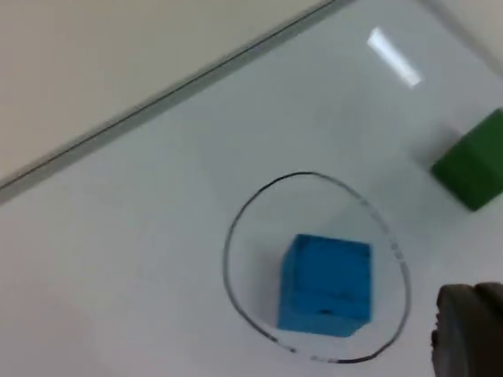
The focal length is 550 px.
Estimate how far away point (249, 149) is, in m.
0.426
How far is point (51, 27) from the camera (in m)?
0.453
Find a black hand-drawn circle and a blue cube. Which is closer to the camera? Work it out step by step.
Black hand-drawn circle: at (264, 226), depth ≈ 39.9 cm
Blue cube: at (326, 297), depth ≈ 32.7 cm
Compare the depths: 32.7 < 39.9
Answer: blue cube
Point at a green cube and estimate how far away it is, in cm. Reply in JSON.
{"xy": [487, 158], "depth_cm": 39.7}
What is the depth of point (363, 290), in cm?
33.2
